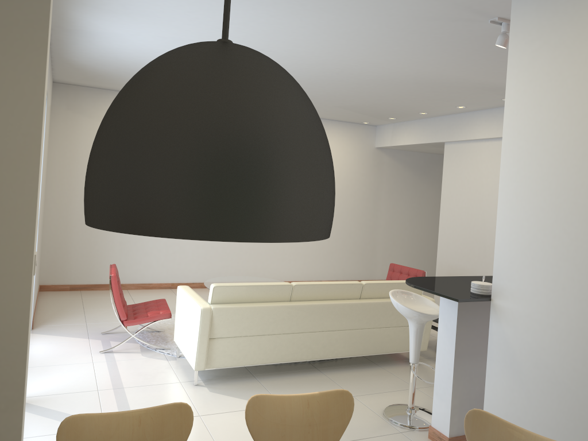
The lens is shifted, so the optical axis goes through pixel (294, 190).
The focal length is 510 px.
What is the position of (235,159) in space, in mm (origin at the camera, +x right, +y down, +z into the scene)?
(-113, -59, 975)

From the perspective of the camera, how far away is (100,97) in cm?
800

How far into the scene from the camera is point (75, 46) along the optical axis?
217 inches

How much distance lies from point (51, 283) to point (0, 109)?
615cm

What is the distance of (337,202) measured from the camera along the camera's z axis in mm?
9853

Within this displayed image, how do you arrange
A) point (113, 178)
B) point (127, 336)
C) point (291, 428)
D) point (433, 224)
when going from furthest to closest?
1. point (433, 224)
2. point (127, 336)
3. point (291, 428)
4. point (113, 178)

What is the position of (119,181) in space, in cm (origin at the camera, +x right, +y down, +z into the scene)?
(-34, -2, 100)

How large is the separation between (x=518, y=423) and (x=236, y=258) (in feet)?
21.3

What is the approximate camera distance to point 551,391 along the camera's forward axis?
2788mm

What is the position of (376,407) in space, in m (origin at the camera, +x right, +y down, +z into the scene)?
(0.70, 1.85, 4.33)

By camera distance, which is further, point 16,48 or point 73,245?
point 73,245

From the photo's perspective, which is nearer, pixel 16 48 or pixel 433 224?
pixel 16 48

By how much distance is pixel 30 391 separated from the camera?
4185mm

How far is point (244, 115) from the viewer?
3.29 ft

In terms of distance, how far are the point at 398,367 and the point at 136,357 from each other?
8.93 feet

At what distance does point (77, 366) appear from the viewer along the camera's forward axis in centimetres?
482

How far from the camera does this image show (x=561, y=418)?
2727 mm

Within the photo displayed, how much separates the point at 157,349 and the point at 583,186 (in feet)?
14.4

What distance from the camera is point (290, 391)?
14.9 feet

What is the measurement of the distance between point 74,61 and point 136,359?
363 centimetres

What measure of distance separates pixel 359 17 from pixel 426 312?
2.42m

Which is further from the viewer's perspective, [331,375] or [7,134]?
[331,375]

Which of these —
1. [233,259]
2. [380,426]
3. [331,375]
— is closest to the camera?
[380,426]
